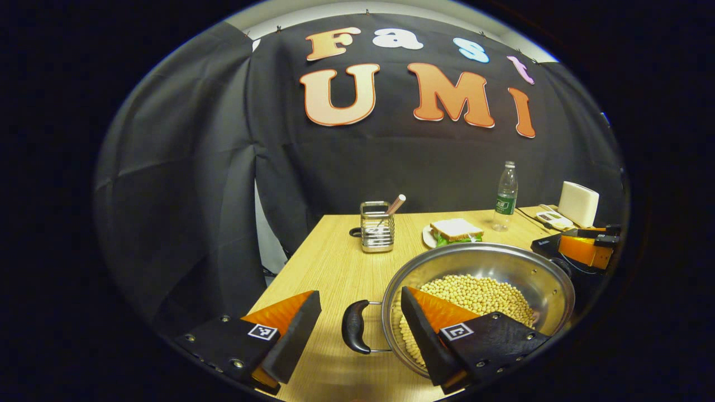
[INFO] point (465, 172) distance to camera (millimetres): 612
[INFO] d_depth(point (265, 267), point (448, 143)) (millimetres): 179
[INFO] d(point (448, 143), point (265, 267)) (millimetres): 1043
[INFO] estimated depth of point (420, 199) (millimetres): 690
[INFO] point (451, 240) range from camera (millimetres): 360
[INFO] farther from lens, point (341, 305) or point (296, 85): point (296, 85)
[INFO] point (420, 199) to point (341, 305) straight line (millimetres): 572
